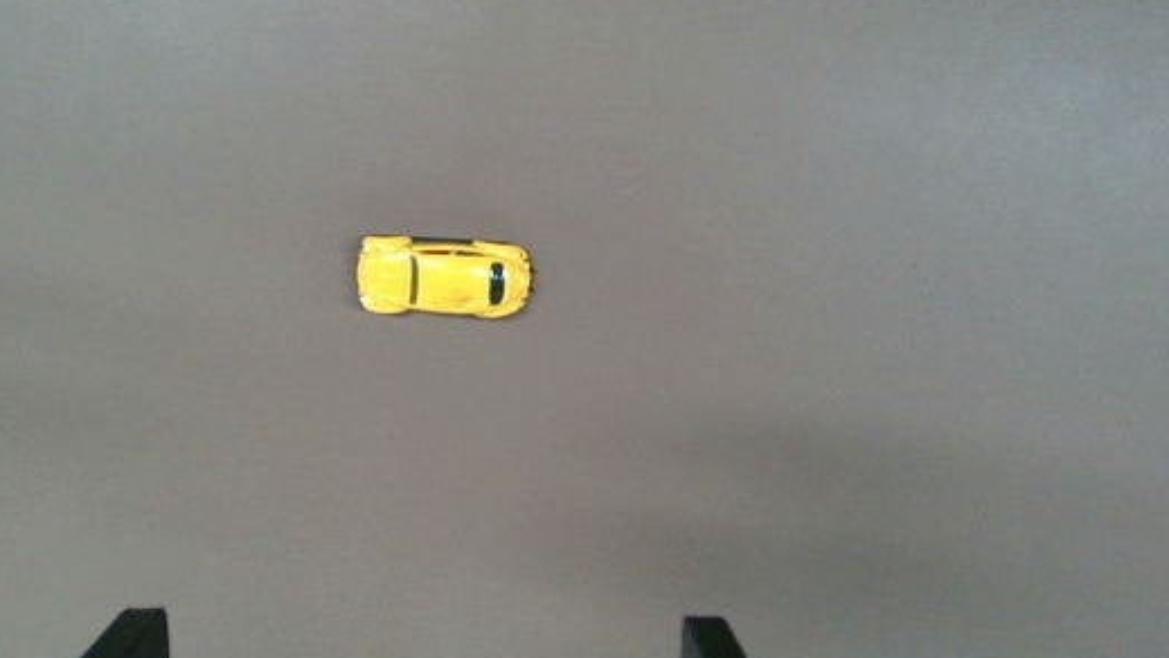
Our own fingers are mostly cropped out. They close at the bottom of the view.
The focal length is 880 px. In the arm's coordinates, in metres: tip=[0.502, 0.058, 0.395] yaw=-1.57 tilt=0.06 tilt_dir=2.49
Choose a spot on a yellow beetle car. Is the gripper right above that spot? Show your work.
Yellow beetle car: pixel (462, 278)
Going straight down, the gripper lands at: (487, 315)
Gap right in the image ~ -0.014 m
Gap up in the image ~ 0.024 m
Image right, in the arm's axes = (cos(yaw), sin(yaw)) = (cos(-1.57), sin(-1.57)) = (0.001, -1.000)
Image up, in the arm's axes = (-sin(yaw), cos(yaw)) = (1.000, 0.001)
Move = gap right * image right + gap up * image up = -0.014 * (0.001, -1.000) + 0.024 * (1.000, 0.001) = (0.024, 0.014) m
New position = tip + move = (0.502, 0.058) + (0.024, 0.014) = (0.526, 0.072) m
Distance to move = sqrt(0.024**2 + 0.014**2) = 0.028 m
Lined up (within 0.02 m)? 0.028 >= 0.02, so no
